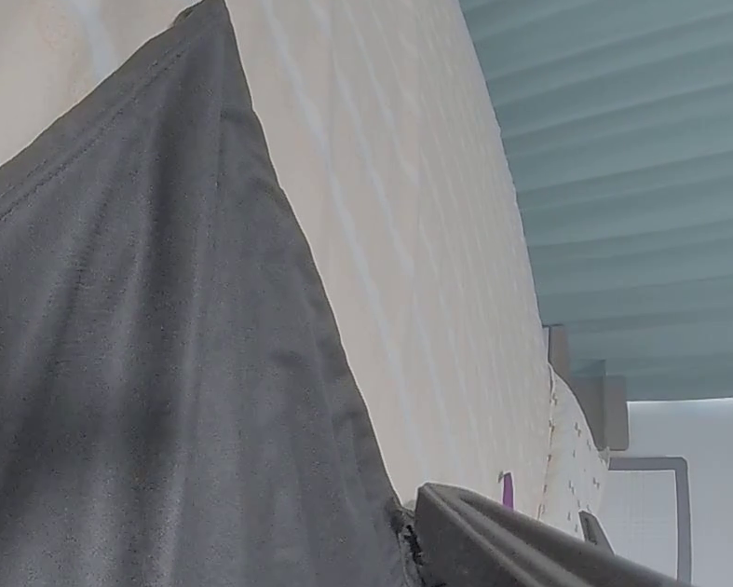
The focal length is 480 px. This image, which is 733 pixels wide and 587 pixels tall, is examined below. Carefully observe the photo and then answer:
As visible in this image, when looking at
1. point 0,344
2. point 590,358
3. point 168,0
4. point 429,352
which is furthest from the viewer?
point 590,358

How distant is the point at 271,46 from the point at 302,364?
196 millimetres

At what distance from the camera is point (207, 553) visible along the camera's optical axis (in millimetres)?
197

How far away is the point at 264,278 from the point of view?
0.790ft

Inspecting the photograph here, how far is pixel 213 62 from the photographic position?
0.214 meters

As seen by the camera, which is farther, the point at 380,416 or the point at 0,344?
the point at 380,416

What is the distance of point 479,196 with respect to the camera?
0.807 m

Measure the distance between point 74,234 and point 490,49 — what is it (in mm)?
1499

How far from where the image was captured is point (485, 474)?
2.340 ft

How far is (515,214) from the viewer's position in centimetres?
120.9

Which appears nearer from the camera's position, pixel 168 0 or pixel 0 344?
pixel 0 344

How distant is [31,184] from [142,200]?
48 mm

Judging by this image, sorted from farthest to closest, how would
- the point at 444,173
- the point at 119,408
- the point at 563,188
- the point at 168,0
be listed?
the point at 563,188 → the point at 444,173 → the point at 168,0 → the point at 119,408

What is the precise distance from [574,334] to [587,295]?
17.8 centimetres

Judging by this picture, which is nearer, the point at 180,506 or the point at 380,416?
the point at 180,506

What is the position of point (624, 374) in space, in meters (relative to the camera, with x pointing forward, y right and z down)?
(1.923, 1.030, 0.315)

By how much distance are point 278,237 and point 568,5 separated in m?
1.406

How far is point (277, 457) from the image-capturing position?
0.813 feet

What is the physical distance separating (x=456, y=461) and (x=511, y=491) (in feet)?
1.203

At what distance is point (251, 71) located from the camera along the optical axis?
25.6cm

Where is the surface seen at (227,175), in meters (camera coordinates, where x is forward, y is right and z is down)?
(0.220, -0.064, -0.057)

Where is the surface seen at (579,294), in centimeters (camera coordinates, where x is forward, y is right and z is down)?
(176.9, 76.4, 1.1)

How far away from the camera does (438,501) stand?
0.095 meters
